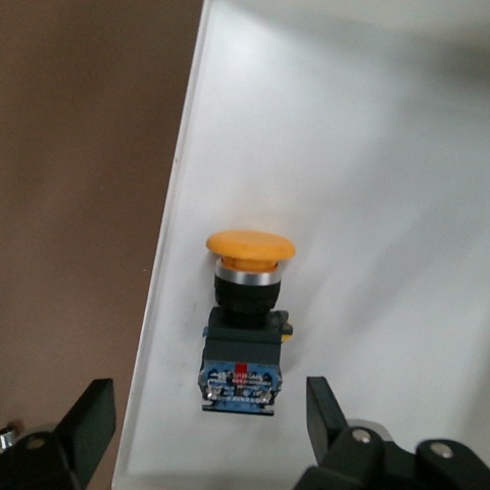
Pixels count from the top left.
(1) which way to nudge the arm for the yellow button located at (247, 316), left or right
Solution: right
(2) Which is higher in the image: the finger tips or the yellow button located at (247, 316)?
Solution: the yellow button located at (247, 316)
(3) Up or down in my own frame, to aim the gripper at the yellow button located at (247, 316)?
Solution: up
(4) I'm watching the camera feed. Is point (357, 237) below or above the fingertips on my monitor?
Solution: above
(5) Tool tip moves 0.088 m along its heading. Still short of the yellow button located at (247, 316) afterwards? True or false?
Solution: false
